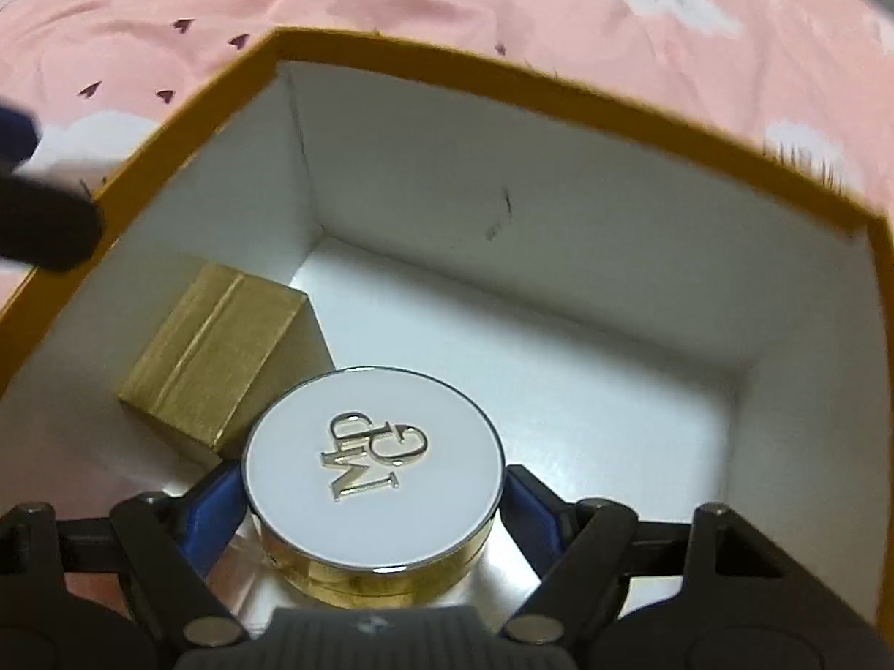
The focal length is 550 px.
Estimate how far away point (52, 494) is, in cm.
14.3
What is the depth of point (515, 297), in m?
0.233
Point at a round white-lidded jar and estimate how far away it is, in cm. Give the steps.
Location: (374, 472)
Opposite edges: (246, 488), (501, 485)
Apparent size = √((501 - 246)² + (488 - 485)²) = 255 px
True size ≈ 6.1 cm
Depth = focal length · true size / apparent size = 550 · 6.1 / 255 = 13.2 cm
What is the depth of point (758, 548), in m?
0.067
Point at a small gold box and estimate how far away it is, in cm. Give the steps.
Location: (239, 340)
Opposite edges: (169, 436), (291, 288)
Apparent size = √((291 - 169)² + (436 - 288)²) = 192 px
True size ≈ 6.3 cm
Depth = focal length · true size / apparent size = 550 · 6.3 / 192 = 18.0 cm
